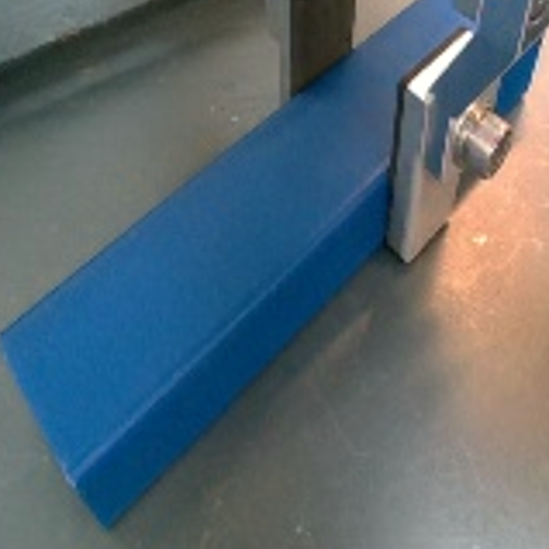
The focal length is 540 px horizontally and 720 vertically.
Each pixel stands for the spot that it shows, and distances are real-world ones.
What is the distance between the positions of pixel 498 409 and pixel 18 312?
11.5 cm

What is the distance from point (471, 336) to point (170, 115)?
10.0cm

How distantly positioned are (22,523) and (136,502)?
0.073ft

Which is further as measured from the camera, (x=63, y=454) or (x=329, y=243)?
(x=329, y=243)

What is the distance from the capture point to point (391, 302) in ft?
0.433

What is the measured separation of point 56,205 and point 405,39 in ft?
0.341

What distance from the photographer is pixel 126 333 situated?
0.114 metres

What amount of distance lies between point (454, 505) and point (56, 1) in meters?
0.153

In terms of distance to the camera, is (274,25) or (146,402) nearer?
(146,402)

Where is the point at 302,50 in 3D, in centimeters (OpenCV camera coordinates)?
(0.8, -4.5, 14.4)

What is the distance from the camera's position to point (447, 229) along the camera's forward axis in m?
0.142

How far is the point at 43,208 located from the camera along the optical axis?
5.97 inches

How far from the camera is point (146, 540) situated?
0.110 meters

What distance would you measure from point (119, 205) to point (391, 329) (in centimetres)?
7.7

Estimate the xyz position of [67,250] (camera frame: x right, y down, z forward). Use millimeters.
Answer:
(-53, -5, 144)

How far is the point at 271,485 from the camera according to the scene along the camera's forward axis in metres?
0.113

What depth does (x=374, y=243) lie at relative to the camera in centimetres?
13.7

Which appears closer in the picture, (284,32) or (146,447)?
(146,447)

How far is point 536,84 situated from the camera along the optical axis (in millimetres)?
166

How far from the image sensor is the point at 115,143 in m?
0.162

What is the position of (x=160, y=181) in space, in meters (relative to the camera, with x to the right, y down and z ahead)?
(-0.031, -0.019, 0.154)
